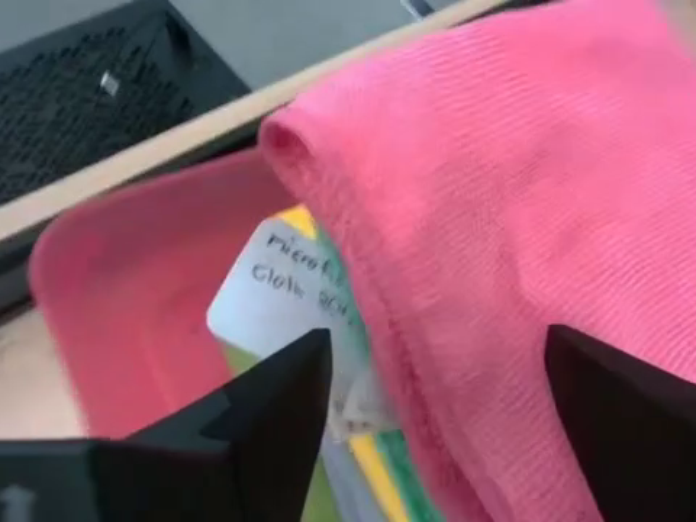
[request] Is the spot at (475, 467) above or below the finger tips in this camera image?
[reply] below
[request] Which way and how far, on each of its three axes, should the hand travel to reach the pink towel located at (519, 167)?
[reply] 21 millimeters to the right, then 39 millimeters up, then 20 millimeters forward
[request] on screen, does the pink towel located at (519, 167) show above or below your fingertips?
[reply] above
